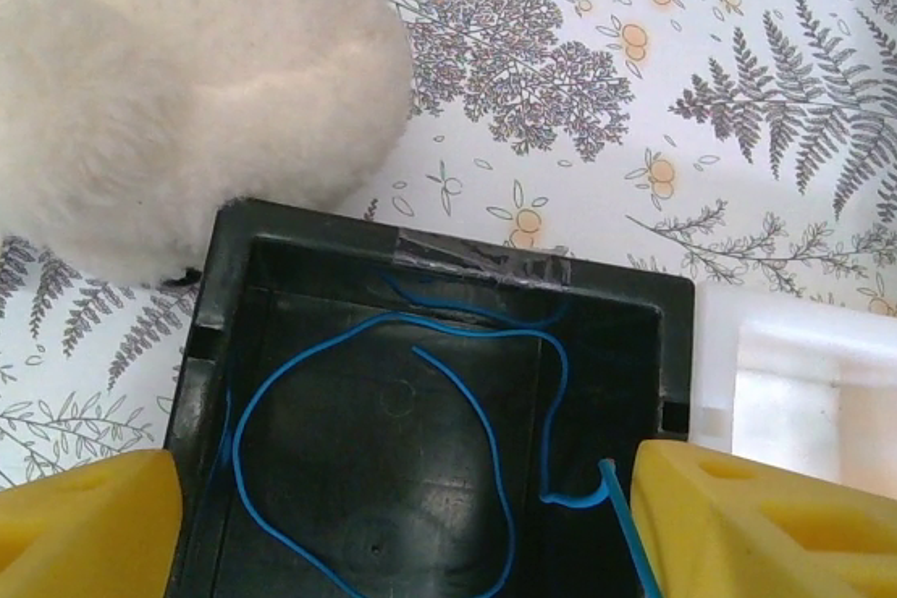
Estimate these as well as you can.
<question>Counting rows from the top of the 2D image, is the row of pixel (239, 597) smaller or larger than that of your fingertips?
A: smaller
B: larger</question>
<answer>B: larger</answer>
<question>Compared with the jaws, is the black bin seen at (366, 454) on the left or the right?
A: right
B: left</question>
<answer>B: left</answer>
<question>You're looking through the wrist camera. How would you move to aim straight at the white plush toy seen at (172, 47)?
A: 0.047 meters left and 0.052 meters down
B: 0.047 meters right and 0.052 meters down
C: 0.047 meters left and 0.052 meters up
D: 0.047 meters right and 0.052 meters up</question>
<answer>C: 0.047 meters left and 0.052 meters up</answer>
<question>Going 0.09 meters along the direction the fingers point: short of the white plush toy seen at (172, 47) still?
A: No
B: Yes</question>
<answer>A: No</answer>
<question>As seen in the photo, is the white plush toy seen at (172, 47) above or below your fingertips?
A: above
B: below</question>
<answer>A: above</answer>
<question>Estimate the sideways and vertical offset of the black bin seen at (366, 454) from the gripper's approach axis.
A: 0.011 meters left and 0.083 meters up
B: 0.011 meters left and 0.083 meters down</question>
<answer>B: 0.011 meters left and 0.083 meters down</answer>
